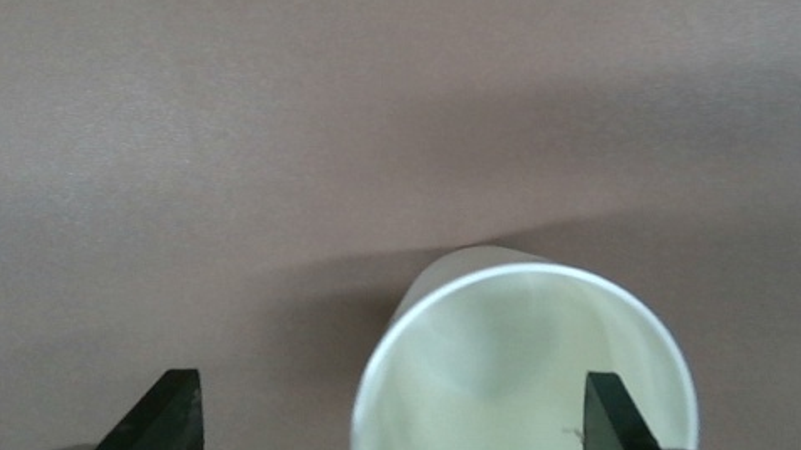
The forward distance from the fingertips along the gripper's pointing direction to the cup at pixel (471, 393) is 0.057 meters.
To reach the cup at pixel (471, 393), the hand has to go right.
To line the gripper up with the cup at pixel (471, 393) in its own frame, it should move 0.023 meters right and 0.022 meters down.
